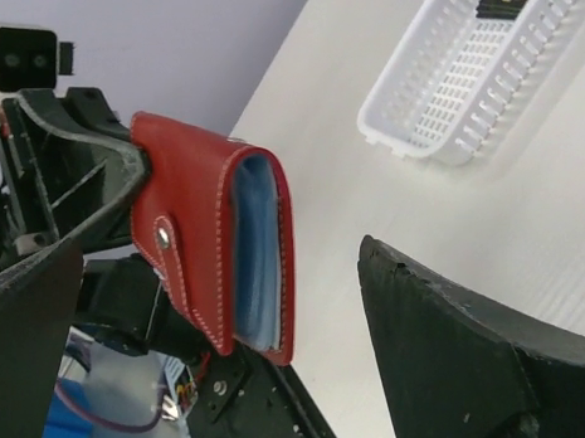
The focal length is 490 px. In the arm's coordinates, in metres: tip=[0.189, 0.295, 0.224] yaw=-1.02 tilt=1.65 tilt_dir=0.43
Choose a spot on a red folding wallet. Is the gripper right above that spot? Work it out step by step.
Red folding wallet: at (184, 217)
Spot straight below the gripper: (272, 274)
Error right in the image ≈ -0.025 m
Error up in the image ≈ 0.033 m
Image right, in the arm's axes = (cos(yaw), sin(yaw)) = (cos(-1.02), sin(-1.02)) = (0.523, -0.852)
Image up, in the arm's axes = (-sin(yaw), cos(yaw)) = (0.852, 0.523)
Move = error right × image right + error up × image up = -0.025 × (0.523, -0.852) + 0.033 × (0.852, 0.523) = (0.015, 0.039) m
Target = tip + move = (0.189, 0.295) + (0.015, 0.039) = (0.204, 0.334) m
Distance to move = √(0.015² + 0.039²) = 0.042 m
Lined up (within 0.02 m)? 0.042 ≥ 0.02, so no
